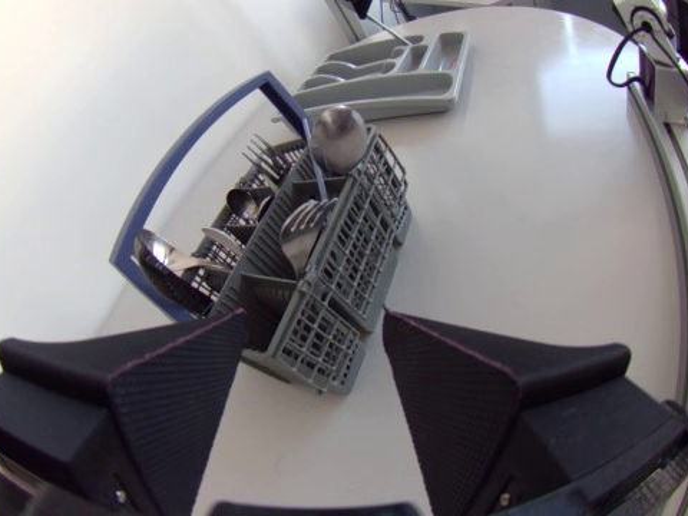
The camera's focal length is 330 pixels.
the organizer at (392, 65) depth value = 20.6 in
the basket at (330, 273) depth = 8.8 in
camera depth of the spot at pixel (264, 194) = 12.5 in
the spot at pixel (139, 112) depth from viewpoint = 23.2 in
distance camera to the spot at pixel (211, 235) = 10.6 in
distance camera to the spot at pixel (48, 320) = 18.5 in
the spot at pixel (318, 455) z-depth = 9.7 in
